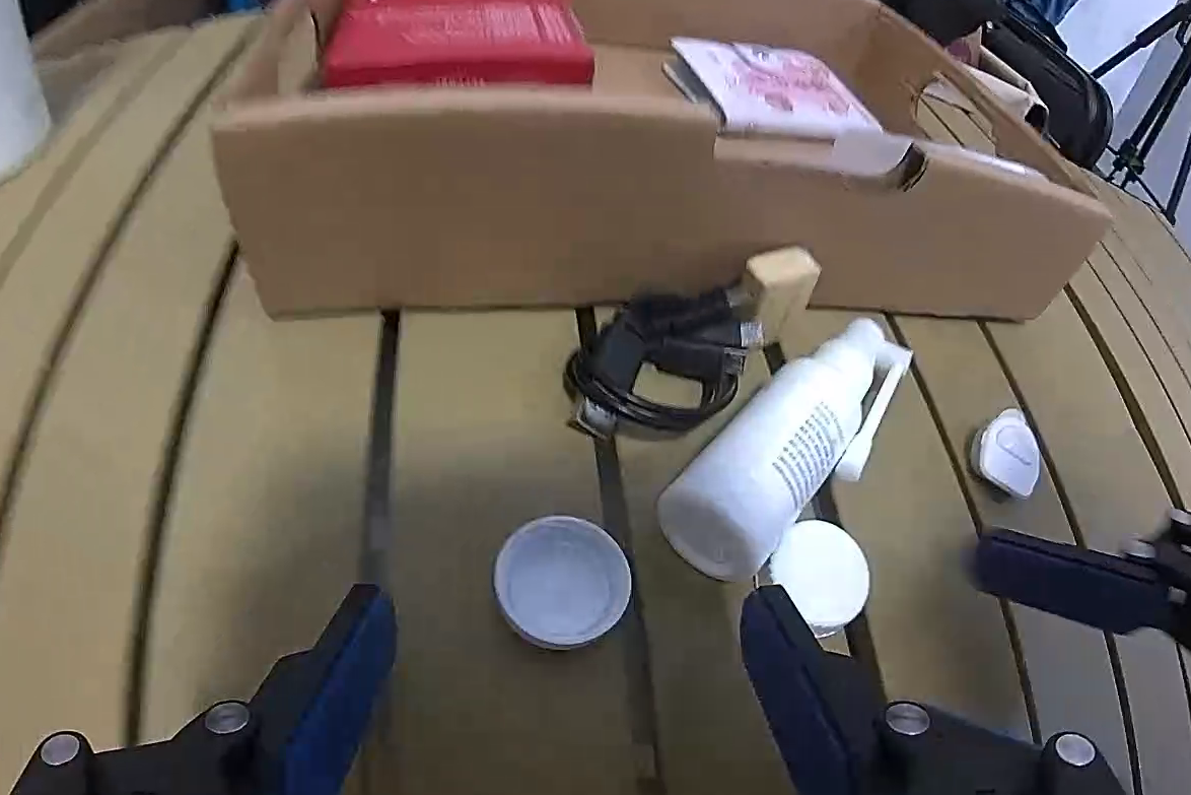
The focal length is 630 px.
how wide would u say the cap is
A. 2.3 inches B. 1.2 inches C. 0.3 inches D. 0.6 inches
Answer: B
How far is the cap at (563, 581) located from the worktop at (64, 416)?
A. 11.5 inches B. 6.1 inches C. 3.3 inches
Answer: B
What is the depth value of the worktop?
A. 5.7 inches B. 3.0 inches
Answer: A
